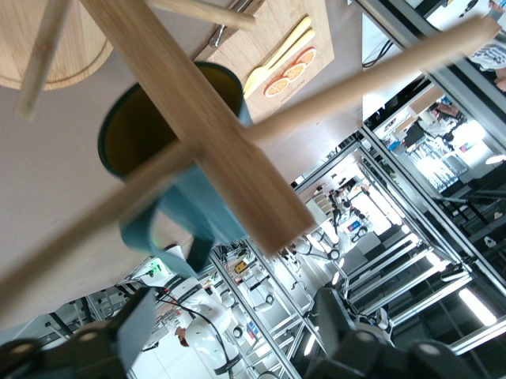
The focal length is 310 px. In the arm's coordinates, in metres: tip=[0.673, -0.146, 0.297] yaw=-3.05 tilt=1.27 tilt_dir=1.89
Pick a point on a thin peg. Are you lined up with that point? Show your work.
Thin peg: pixel (379, 75)
Spot straight below the gripper: (174, 220)
Offset right in the image ≈ 0.088 m
Offset up in the image ≈ 0.091 m
Image right, in the arm's axes = (cos(yaw), sin(yaw)) = (cos(-3.05), sin(-3.05)) = (-0.996, -0.091)
Image up, in the arm's axes = (-sin(yaw), cos(yaw)) = (0.091, -0.996)
Move = offset right × image right + offset up × image up = 0.088 × (-0.996, -0.091) + 0.091 × (0.091, -0.996) = (-0.079, -0.099) m
Goal = tip + move = (0.673, -0.146) + (-0.079, -0.099) = (0.594, -0.245) m
Distance to move = √((-0.079)² + (-0.099)²) = 0.127 m
Lined up (within 0.02 m)? 0.127 ≥ 0.02, so no
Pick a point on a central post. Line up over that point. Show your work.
Central post: pixel (198, 119)
Spot straight below the gripper: (174, 220)
Offset right in the image ≈ 0.036 m
Offset up in the image ≈ 0.071 m
Image right, in the arm's axes = (cos(yaw), sin(yaw)) = (cos(-3.05), sin(-3.05)) = (-0.996, -0.091)
Image up, in the arm's axes = (-sin(yaw), cos(yaw)) = (0.091, -0.996)
Move = offset right × image right + offset up × image up = 0.036 × (-0.996, -0.091) + 0.071 × (0.091, -0.996) = (-0.029, -0.074) m
Goal = tip + move = (0.673, -0.146) + (-0.029, -0.074) = (0.644, -0.220) m
Distance to move = √((-0.029)² + (-0.074)²) = 0.079 m
Lined up before moving (within 0.02 m)? 0.079 ≥ 0.02, so no
